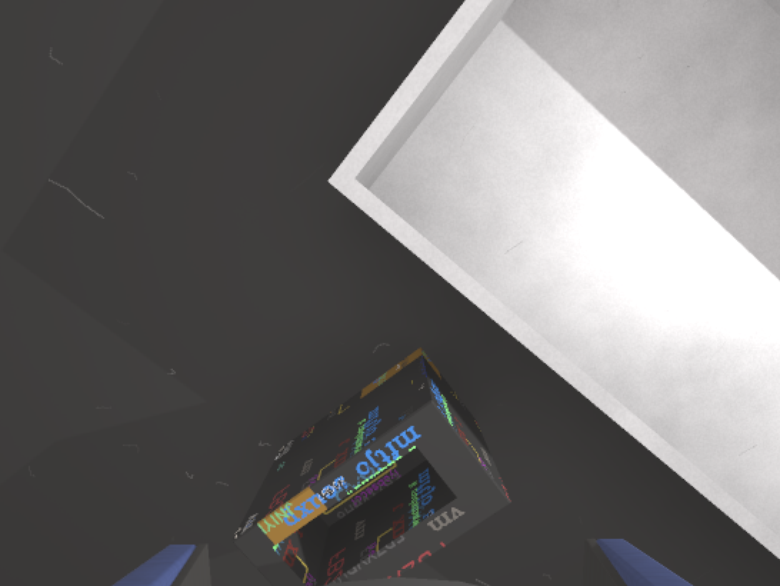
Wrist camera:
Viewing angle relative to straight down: 7°
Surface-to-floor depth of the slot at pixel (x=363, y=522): 32 mm
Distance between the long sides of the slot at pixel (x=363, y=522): 18 mm
